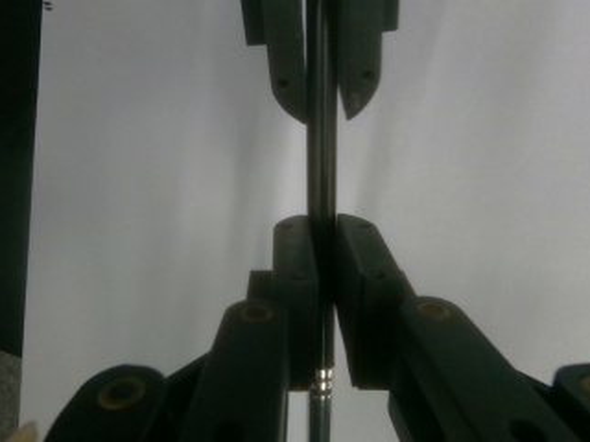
more remote of the spot at (565,354) and the spot at (0,231): The spot at (0,231)
more remote of the spot at (541,234) and the spot at (93,58): The spot at (541,234)
more remote of the spot at (321,58) and the spot at (227,142): The spot at (227,142)
